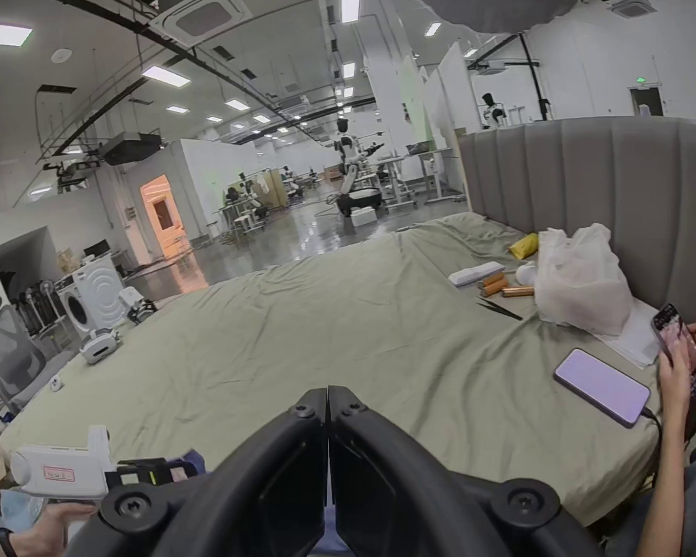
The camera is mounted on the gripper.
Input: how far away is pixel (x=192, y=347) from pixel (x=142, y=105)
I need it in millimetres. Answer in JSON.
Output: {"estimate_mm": 8241}
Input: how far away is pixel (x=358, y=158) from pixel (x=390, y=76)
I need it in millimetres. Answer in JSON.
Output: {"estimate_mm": 2818}
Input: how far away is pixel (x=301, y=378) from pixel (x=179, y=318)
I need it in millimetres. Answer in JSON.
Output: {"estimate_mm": 755}
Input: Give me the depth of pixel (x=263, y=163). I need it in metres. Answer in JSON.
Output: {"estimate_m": 6.881}
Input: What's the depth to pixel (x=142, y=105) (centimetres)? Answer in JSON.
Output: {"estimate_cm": 509.2}
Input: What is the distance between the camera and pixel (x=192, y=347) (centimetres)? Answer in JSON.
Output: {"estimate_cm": 73.1}
